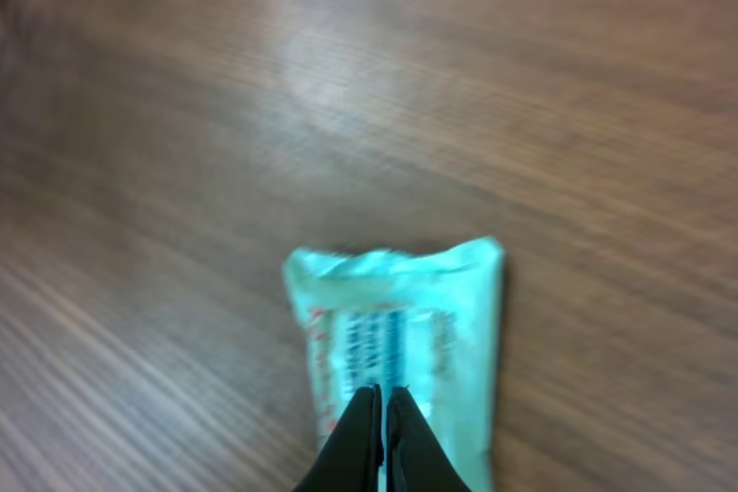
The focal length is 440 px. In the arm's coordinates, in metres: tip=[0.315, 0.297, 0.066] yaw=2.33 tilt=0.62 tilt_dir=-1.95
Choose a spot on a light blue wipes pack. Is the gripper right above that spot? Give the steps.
Light blue wipes pack: pixel (397, 309)
Where the gripper would land: (438, 363)
Error right in the picture ~ -0.015 m
Error up in the picture ~ 0.019 m
Picture right, in the arm's axes = (cos(yaw), sin(yaw)) = (cos(2.33), sin(2.33)) = (-0.688, 0.725)
Picture up, in the arm's axes = (-sin(yaw), cos(yaw)) = (-0.725, -0.688)
Move = error right * picture right + error up * picture up = -0.015 * (-0.688, 0.725) + 0.019 * (-0.725, -0.688) = (-0.003, -0.024) m
Goal = tip + move = (0.315, 0.297) + (-0.003, -0.024) = (0.312, 0.273) m
Distance to move = sqrt((-0.003)**2 + (-0.024)**2) = 0.024 m
Lined up (within 0.02 m)? 0.024 >= 0.02, so no
